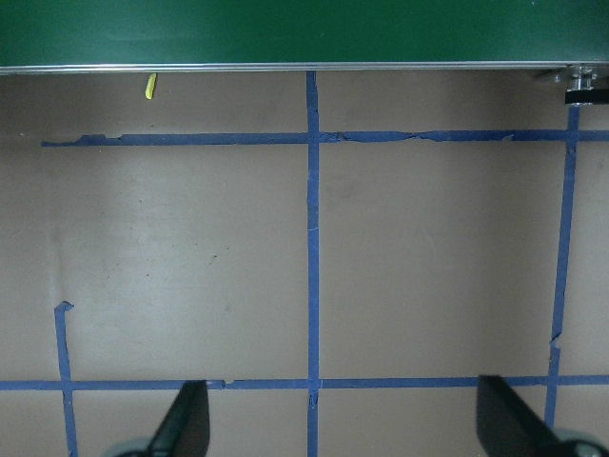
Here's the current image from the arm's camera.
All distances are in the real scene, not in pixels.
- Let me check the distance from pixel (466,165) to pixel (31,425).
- 50.3 cm
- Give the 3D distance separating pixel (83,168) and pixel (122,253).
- 8.7 cm
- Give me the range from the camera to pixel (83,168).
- 40.9 cm
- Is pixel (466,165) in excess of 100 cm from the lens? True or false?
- false
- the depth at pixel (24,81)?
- 39.8 cm
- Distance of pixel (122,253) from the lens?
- 42.1 cm
